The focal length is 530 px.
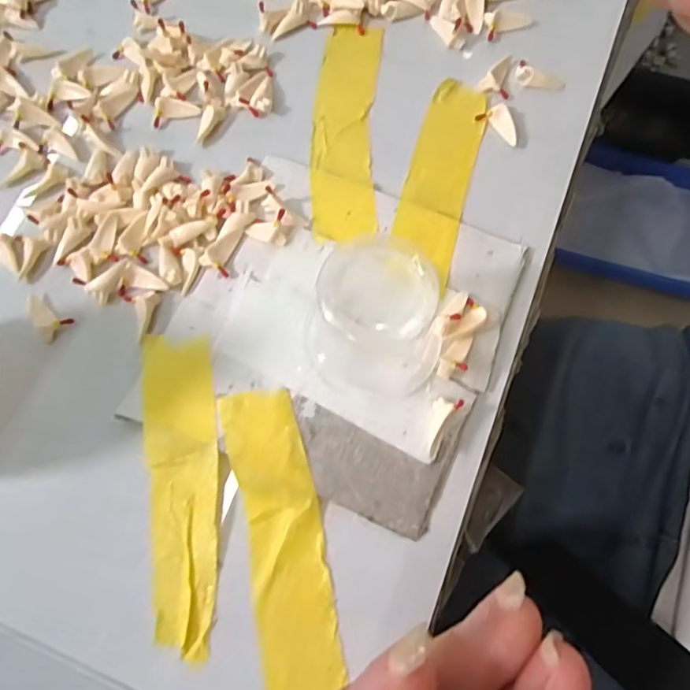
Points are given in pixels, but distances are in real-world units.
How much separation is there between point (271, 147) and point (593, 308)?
0.916m

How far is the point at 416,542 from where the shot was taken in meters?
0.140

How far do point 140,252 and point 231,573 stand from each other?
0.099 m

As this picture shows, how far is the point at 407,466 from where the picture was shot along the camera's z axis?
14.3cm

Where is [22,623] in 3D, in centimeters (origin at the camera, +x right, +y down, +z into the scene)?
(-8.4, 7.2, 13.9)

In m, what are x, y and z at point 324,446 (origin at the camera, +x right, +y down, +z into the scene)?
(-0.006, 0.028, 0.145)

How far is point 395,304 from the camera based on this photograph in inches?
4.67

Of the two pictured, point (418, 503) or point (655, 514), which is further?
point (655, 514)

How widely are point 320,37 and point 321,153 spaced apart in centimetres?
5.0

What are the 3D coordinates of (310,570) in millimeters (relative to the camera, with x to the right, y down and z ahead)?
(-9, 59, 139)

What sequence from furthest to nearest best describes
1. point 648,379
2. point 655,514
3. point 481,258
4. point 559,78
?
point 648,379 → point 655,514 → point 559,78 → point 481,258

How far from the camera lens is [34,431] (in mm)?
151

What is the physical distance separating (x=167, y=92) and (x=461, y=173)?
103 mm

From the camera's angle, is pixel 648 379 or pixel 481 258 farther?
pixel 648 379

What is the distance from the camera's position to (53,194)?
17.5 cm

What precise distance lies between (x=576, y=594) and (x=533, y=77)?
0.236m

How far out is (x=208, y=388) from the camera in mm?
151

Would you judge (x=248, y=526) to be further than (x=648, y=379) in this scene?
No

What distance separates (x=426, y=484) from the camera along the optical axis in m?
0.143

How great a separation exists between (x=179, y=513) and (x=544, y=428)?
24.6 centimetres

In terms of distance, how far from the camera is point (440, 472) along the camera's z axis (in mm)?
144

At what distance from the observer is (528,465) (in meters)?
0.325

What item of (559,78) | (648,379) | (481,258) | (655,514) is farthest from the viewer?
(648,379)
